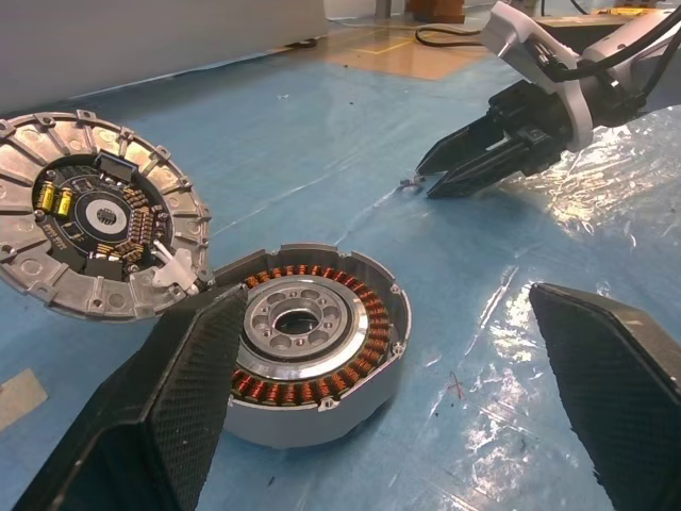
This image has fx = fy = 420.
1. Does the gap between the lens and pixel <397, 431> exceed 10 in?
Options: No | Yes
No
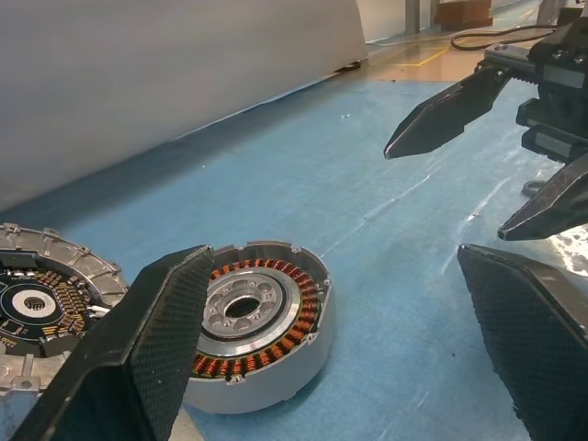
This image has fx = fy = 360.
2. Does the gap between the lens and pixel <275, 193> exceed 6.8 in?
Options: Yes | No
Yes
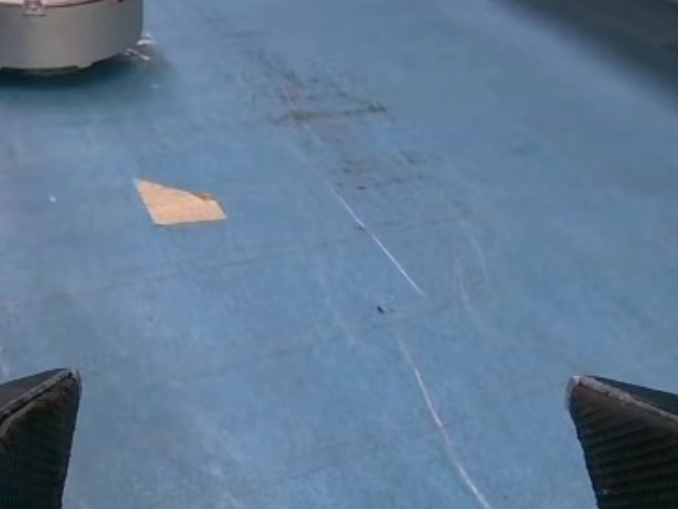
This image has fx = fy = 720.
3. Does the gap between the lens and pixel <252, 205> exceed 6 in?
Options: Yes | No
Yes
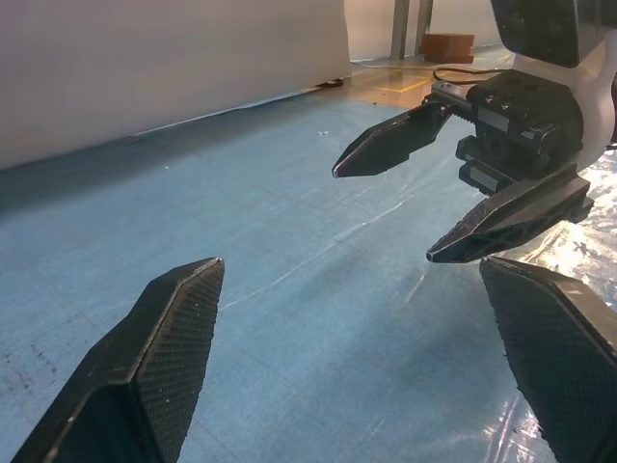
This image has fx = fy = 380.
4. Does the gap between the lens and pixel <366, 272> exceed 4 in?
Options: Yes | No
Yes
